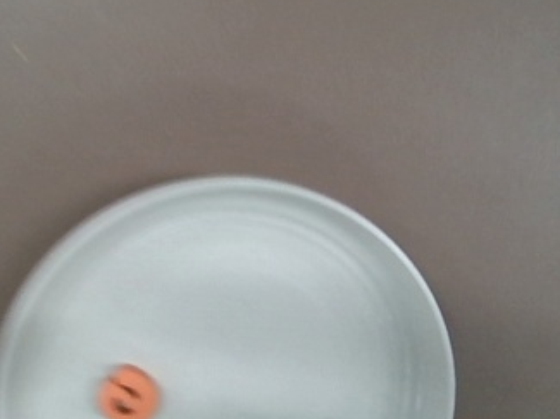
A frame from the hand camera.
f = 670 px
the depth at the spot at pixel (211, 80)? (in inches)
About 11.3in.
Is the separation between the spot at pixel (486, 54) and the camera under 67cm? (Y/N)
Y
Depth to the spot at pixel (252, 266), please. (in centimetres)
It's about 29.1cm away.
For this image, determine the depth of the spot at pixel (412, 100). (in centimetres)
Around 30.2cm.
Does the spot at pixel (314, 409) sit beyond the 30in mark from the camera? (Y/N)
N
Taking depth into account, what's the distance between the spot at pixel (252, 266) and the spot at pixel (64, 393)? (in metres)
~0.100m
